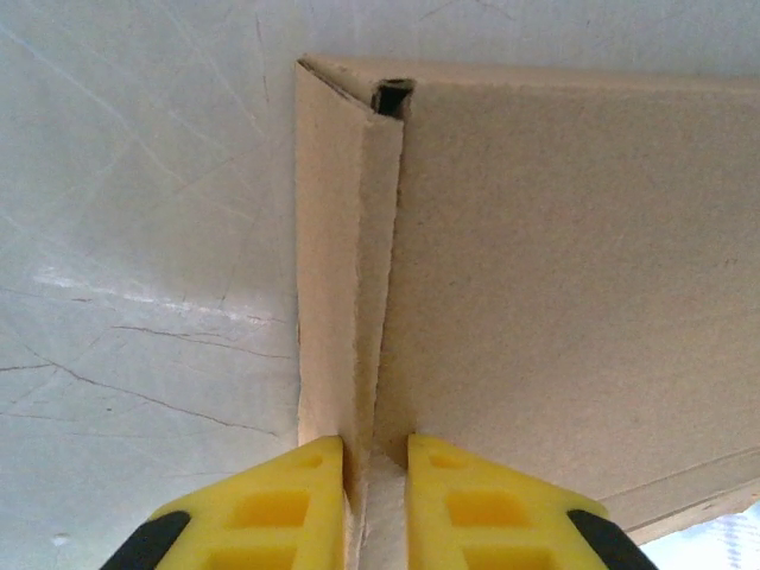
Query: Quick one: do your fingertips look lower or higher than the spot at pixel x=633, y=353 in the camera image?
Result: Lower
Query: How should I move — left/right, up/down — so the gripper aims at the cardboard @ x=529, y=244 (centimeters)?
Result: Right 2.6 cm; up 4.4 cm
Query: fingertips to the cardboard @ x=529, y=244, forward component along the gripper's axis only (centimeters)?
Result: 0.6 cm
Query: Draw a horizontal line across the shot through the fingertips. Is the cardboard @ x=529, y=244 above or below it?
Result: Above
